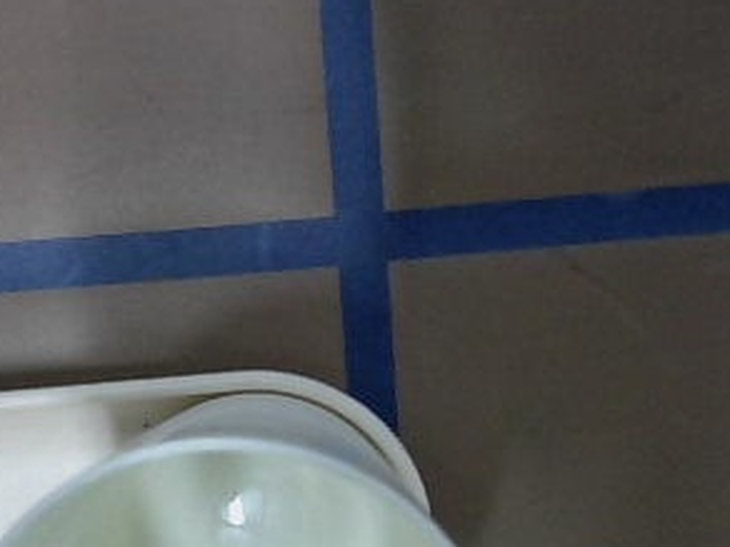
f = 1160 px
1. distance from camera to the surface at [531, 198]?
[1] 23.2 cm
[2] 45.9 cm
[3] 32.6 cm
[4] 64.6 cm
1
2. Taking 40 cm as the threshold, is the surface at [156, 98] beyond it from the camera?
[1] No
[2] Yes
1
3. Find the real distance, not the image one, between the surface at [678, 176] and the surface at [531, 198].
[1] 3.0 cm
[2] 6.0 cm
1
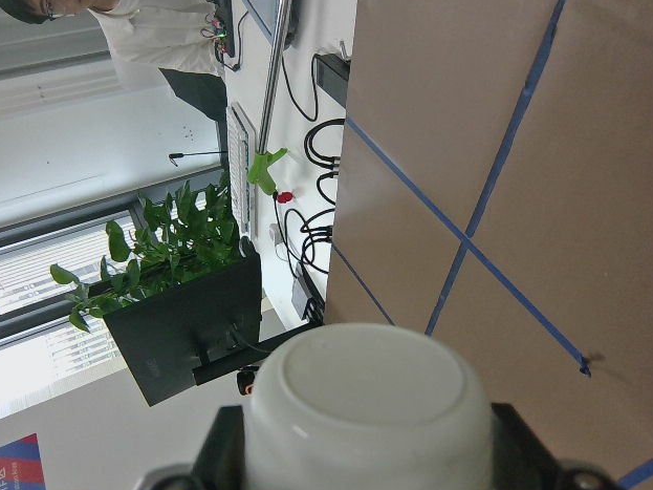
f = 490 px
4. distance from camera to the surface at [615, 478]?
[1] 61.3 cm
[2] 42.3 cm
2
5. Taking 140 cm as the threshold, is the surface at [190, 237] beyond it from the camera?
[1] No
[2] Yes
2
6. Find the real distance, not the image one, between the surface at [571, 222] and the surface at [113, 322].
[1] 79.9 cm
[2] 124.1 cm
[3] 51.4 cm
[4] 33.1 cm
1
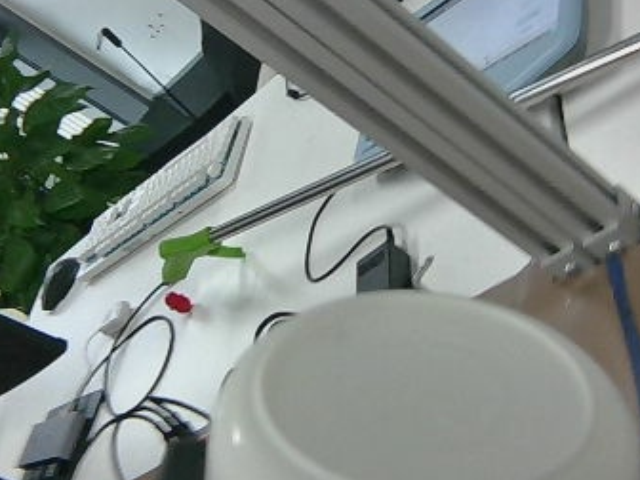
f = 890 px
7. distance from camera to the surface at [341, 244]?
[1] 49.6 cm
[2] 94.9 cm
2
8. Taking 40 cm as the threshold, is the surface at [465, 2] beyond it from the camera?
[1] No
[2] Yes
2
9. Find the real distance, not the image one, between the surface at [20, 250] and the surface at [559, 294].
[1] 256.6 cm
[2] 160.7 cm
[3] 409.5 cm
1
